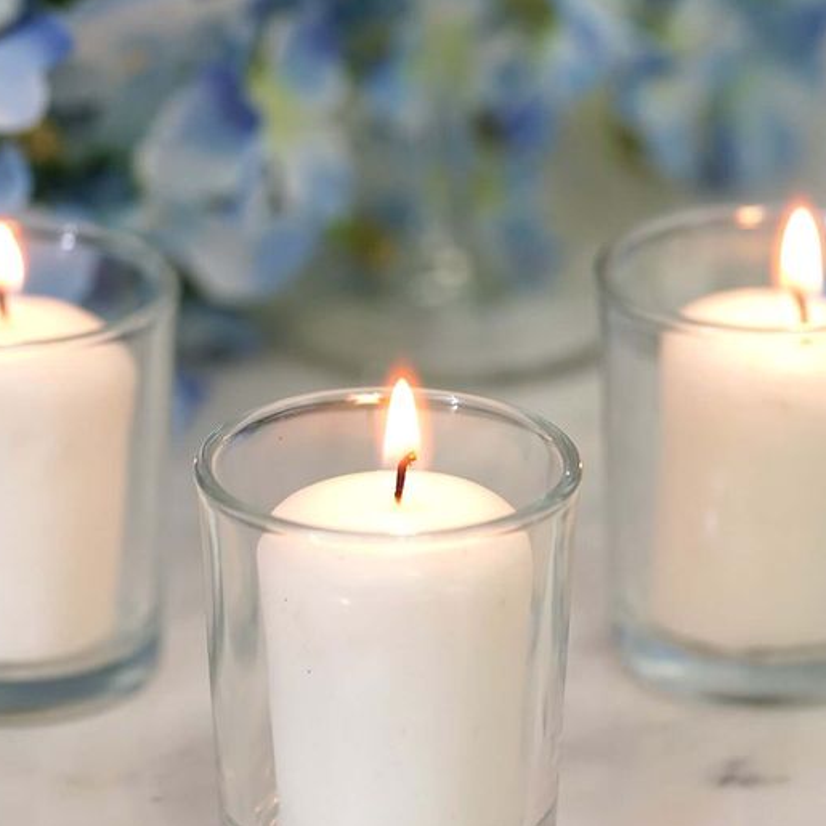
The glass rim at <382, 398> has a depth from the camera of 0.550 m.
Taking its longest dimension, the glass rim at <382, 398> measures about 0.056 m.
